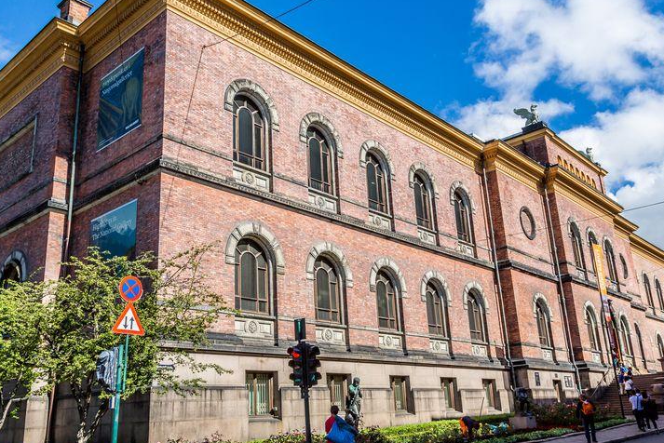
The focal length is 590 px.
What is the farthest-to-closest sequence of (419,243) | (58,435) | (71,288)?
(419,243) → (58,435) → (71,288)

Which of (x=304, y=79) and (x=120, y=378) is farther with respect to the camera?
(x=304, y=79)

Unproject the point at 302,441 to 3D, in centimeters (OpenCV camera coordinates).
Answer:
(-71, 521, 1395)

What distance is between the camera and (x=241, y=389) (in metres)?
16.8

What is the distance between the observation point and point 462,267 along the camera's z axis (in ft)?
94.7

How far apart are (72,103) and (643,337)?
4013cm

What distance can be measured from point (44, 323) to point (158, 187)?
5.07 meters

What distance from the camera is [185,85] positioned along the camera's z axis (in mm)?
18791

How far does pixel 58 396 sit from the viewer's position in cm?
1790

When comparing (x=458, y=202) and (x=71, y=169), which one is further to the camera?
(x=458, y=202)

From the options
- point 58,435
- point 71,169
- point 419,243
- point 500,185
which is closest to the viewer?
point 58,435

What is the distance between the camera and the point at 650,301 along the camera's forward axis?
51.7 m

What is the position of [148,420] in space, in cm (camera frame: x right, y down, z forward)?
(-460, 498, 1465)

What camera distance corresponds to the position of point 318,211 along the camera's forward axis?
2186cm

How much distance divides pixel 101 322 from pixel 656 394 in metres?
32.4

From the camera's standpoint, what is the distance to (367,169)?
1006 inches

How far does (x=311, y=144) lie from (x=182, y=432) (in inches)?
479

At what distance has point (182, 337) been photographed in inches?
567

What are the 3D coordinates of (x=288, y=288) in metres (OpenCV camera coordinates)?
(-1.48, 2.27, 19.85)

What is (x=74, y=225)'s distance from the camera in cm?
2048

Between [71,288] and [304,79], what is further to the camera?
[304,79]

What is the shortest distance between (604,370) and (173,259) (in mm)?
29466

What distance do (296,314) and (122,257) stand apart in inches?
267
